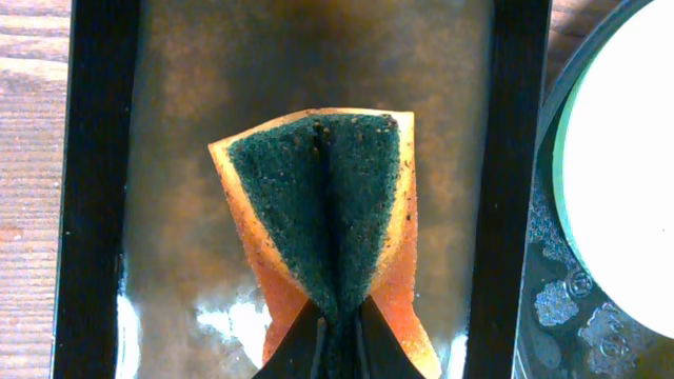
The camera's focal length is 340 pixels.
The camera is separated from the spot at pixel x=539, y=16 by 148 mm.
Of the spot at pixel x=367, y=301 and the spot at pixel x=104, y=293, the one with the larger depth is the spot at pixel x=104, y=293.
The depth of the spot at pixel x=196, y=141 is 167 mm.
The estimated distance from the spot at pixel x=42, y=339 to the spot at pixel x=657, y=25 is 342 mm.
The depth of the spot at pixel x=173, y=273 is 168 mm.
